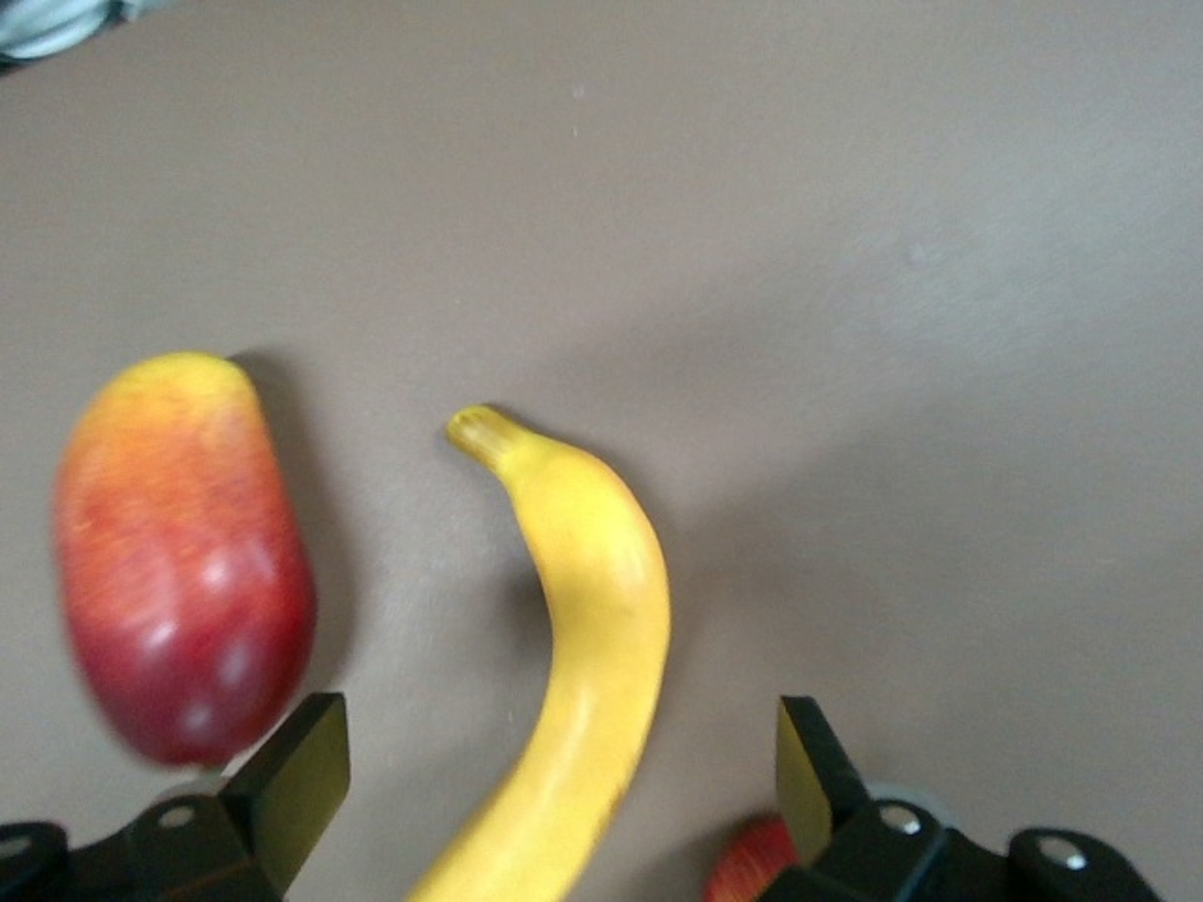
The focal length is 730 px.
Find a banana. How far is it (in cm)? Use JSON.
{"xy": [529, 844], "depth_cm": 20.6}
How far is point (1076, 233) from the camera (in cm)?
25.1
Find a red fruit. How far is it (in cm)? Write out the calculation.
Pixel: (185, 581)
Edge pixels: (122, 373), (234, 754)
Size in the image = sqrt((234 - 122)^2 + (754 - 373)^2) = 397 px
Real size ≈ 11.2 cm
Depth = focal length * real size / size in the image = 730 * 11.2 / 397 = 20.6 cm
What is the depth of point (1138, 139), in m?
0.252
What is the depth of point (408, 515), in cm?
24.6
